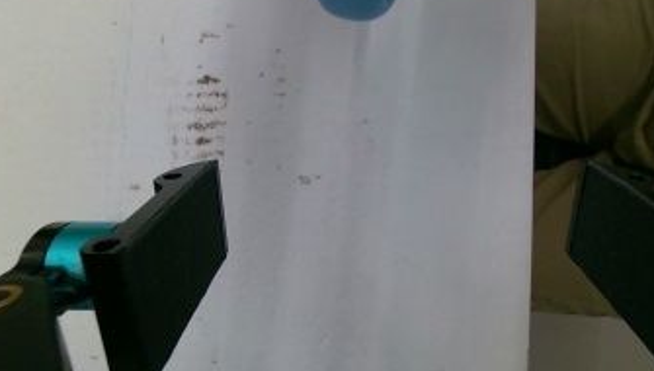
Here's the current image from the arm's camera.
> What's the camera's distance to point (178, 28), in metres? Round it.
0.32 m
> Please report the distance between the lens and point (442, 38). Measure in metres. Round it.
0.30 m
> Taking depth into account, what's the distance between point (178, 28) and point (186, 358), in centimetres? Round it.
24 cm
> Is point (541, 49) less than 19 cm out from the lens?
no
